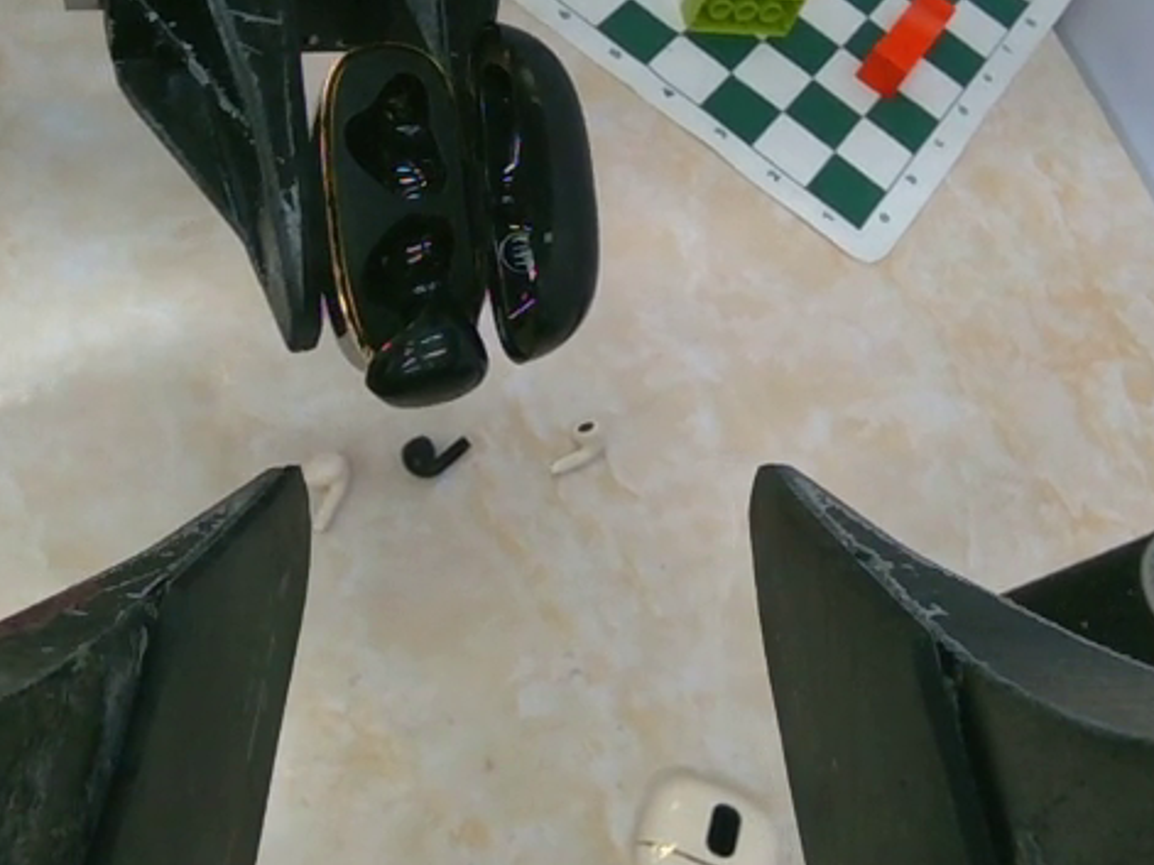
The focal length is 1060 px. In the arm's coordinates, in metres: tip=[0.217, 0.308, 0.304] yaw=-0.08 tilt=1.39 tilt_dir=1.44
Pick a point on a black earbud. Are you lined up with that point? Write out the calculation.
Black earbud: pixel (425, 461)
Going straight down, the gripper lands at: (336, 776)
Offset right in the image ≈ 0.025 m
Offset up in the image ≈ 0.124 m
Image right, in the arm's axes = (cos(yaw), sin(yaw)) = (cos(-0.08), sin(-0.08)) = (0.997, -0.080)
Image up, in the arm's axes = (-sin(yaw), cos(yaw)) = (0.080, 0.997)
Move = offset right × image right + offset up × image up = 0.025 × (0.997, -0.080) + 0.124 × (0.080, 0.997) = (0.035, 0.122) m
Goal = tip + move = (0.217, 0.308) + (0.035, 0.122) = (0.252, 0.430) m
Length of the move = √(0.035² + 0.122²) = 0.127 m
Lined up (within 0.02 m)? 0.127 ≥ 0.02, so no
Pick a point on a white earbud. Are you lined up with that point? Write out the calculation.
White earbud: pixel (584, 454)
Going straight down, the gripper lands at: (336, 776)
Offset right in the image ≈ 0.095 m
Offset up in the image ≈ 0.136 m
Image right, in the arm's axes = (cos(yaw), sin(yaw)) = (cos(-0.08), sin(-0.08)) = (0.997, -0.080)
Image up, in the arm's axes = (-sin(yaw), cos(yaw)) = (0.080, 0.997)
Move = offset right × image right + offset up × image up = 0.095 × (0.997, -0.080) + 0.136 × (0.080, 0.997) = (0.106, 0.128) m
Goal = tip + move = (0.217, 0.308) + (0.106, 0.128) = (0.323, 0.436) m
Length of the move = √(0.106² + 0.128²) = 0.166 m
Lined up (within 0.02 m)? 0.166 ≥ 0.02, so no
